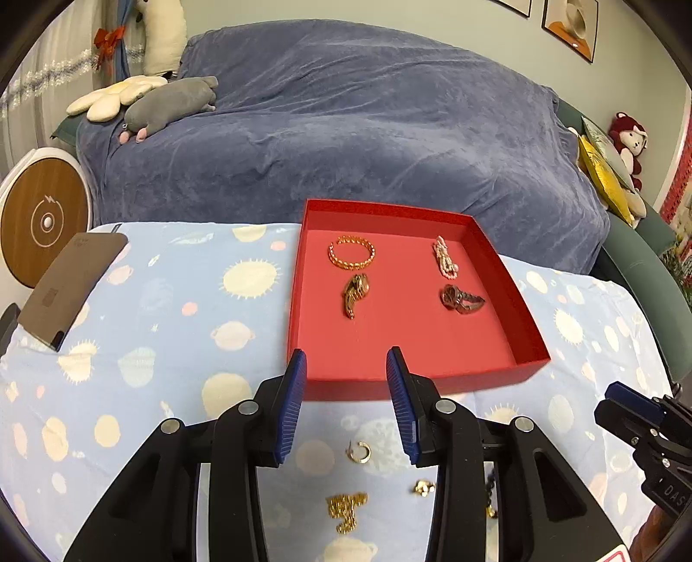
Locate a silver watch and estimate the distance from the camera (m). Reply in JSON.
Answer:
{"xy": [461, 299], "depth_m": 0.287}

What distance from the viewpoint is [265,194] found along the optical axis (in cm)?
72.8

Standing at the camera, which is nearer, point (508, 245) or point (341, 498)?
point (341, 498)

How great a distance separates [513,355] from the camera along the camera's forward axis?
0.255 meters

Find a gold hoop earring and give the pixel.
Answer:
(360, 451)

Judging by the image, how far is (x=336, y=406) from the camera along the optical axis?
0.206 metres

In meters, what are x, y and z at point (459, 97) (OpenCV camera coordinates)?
(0.486, -0.841, 0.866)

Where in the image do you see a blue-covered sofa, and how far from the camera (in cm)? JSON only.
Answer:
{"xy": [346, 129], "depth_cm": 71.9}

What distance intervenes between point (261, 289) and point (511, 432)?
0.267m

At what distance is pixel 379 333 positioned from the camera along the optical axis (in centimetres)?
26.2

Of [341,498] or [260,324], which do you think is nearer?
[341,498]

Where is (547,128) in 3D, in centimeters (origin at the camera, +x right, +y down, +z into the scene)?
(103.2, -84.0, 90.0)

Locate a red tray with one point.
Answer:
(530, 361)

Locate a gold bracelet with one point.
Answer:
(352, 252)

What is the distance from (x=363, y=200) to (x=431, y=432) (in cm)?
73.1

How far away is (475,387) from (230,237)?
0.339 m

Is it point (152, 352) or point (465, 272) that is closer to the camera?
point (152, 352)

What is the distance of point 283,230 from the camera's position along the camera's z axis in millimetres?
359

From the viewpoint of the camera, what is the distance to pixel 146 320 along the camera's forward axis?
0.751ft

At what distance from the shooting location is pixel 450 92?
2.808ft

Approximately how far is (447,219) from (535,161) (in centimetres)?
93.3

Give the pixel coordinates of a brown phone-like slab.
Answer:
[71, 288]

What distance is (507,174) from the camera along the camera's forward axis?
2.386 feet
